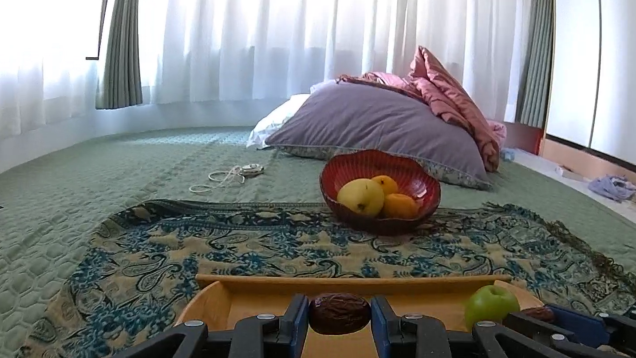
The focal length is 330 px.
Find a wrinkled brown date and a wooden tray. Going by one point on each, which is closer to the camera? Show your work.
Wrinkled brown date: at (339, 313), depth ≈ 14.1 cm
Wooden tray: at (353, 285), depth ≈ 35.0 cm
Comparison: 14.1 < 35.0
Closer to the camera: wrinkled brown date
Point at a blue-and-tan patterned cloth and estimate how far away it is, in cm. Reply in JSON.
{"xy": [255, 244], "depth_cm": 45.1}
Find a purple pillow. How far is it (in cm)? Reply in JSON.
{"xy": [379, 124], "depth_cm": 93.7}
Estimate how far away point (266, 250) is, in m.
0.44
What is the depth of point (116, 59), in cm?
113.7
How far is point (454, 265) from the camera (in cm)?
44.4
